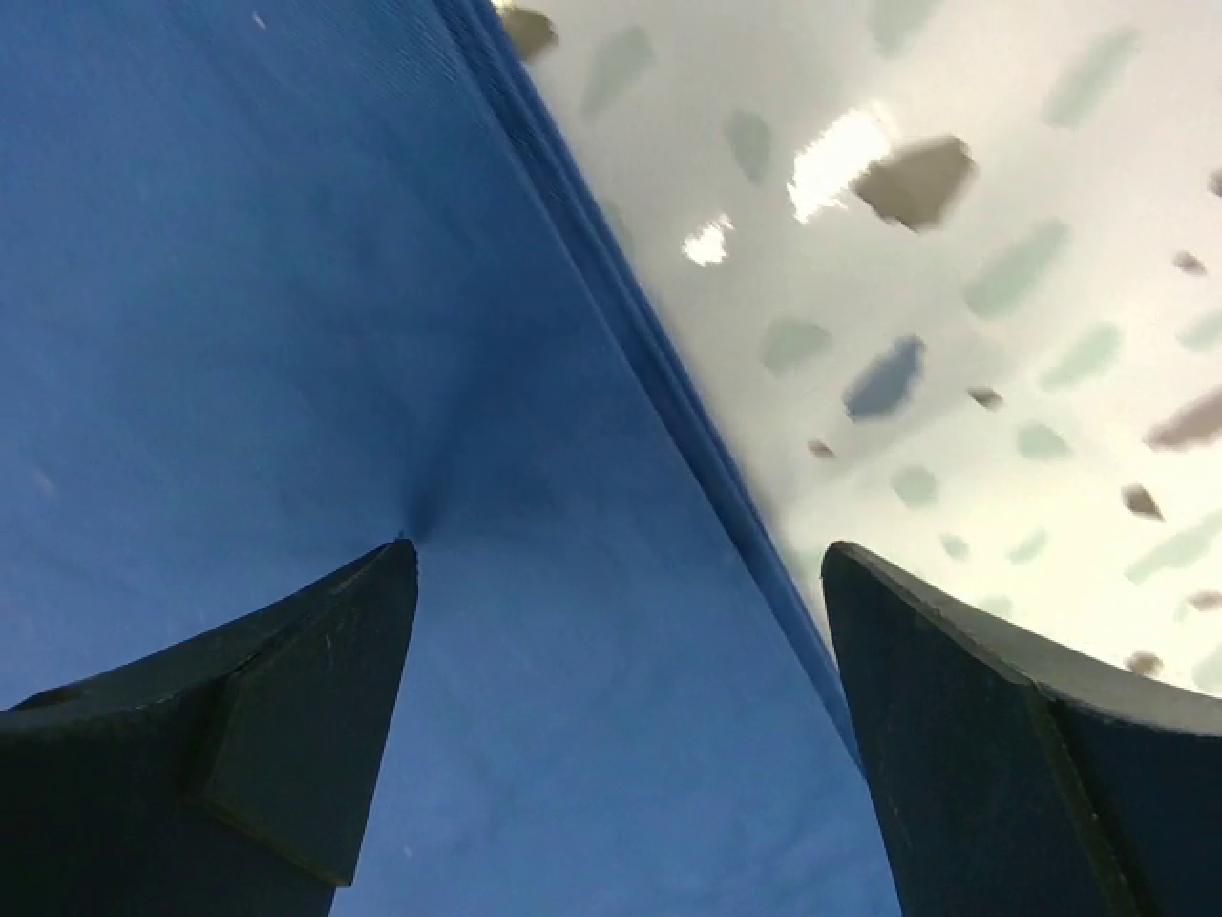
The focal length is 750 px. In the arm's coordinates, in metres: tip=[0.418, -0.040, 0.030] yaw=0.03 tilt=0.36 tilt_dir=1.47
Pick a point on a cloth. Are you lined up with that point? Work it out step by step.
Cloth: at (319, 316)
Going straight down, the gripper lands at: (616, 518)
Offset right in the image: about -0.054 m
Offset up in the image: about 0.047 m
Image right, in the arm's axes = (cos(yaw), sin(yaw)) = (cos(0.03), sin(0.03)) = (1.000, 0.030)
Image up, in the arm's axes = (-sin(yaw), cos(yaw)) = (-0.030, 1.000)
Move = offset right * image right + offset up * image up = -0.054 * (1.000, 0.030) + 0.047 * (-0.030, 1.000) = (-0.055, 0.045) m
Target = tip + move = (0.418, -0.040) + (-0.055, 0.045) = (0.363, 0.005) m
Length of the move = sqrt((-0.055)^2 + 0.045^2) = 0.071 m
Lined up (within 0.02 m)? 0.071 >= 0.02, so no
